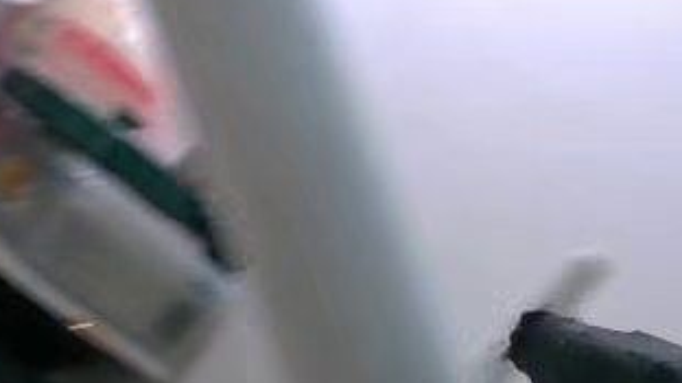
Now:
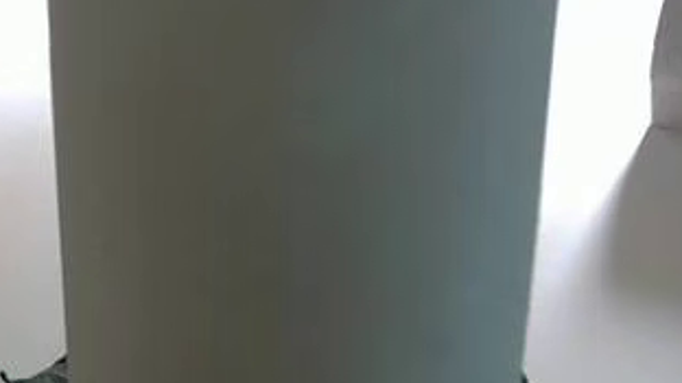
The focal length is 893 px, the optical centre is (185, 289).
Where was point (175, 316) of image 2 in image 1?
moved
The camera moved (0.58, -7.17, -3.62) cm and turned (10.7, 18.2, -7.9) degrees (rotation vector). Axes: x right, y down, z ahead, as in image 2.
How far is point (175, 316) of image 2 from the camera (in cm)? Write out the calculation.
Match in image 1: it moved, so can't triangulate
Depth by eye ≈ 5.5 cm
